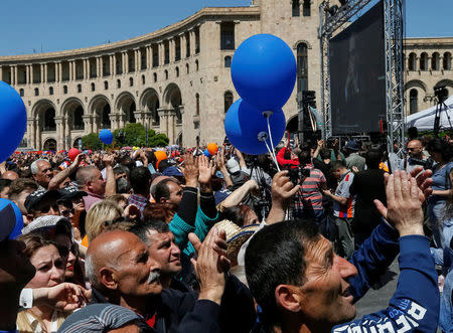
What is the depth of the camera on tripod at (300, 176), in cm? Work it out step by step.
Endpoints: (288, 174), (310, 174)
True span ≈ 25.6 cm
Span in pixels = 310 − 288 = 22 px
Focal length ≈ 430 px
Depth = focal length × true span / span in pixels = 430 × 25.6 / 22 = 500.4 cm
